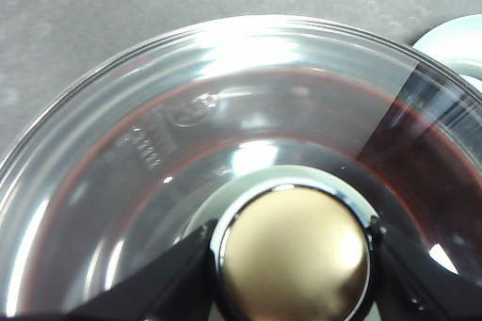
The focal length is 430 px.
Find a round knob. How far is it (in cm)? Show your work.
Pixel: (296, 267)
Edge pixels: (223, 254), (368, 270)
Apparent span = sqrt((368 - 223)**2 + (270 - 254)**2) = 146 px
Actual span ~ 3.7 cm
Distance = focal length * actual span / apparent span = 430 * 3.7 / 146 = 10.9 cm
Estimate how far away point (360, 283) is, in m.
0.11
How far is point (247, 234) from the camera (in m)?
0.11
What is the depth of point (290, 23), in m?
0.20
